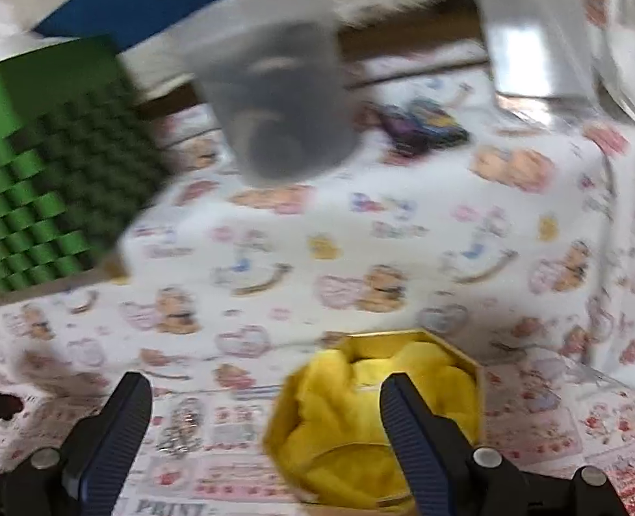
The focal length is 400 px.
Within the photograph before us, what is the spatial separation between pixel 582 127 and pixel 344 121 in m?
0.145

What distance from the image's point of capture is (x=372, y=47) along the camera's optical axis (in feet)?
0.917

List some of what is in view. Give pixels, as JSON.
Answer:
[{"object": "yellow-lined box", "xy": [377, 433]}]

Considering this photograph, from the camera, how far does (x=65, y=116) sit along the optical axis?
0.614 ft

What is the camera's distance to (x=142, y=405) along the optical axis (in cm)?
9.7

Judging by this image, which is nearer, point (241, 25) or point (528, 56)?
point (241, 25)

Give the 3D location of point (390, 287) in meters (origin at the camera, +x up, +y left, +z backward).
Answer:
(-0.017, -0.043, -0.234)

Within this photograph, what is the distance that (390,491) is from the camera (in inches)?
6.93

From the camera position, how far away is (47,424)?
0.932ft

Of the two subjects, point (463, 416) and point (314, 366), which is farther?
point (314, 366)

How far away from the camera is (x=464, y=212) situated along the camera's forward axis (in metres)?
0.196

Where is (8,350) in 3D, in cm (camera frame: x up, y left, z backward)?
(-8.4, 28.2, -27.7)

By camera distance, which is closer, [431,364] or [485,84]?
[431,364]

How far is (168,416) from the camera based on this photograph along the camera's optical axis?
0.910ft

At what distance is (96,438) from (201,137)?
0.865ft

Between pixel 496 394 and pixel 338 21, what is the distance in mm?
261

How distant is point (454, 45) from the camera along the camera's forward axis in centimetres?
25.9

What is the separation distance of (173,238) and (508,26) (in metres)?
0.243
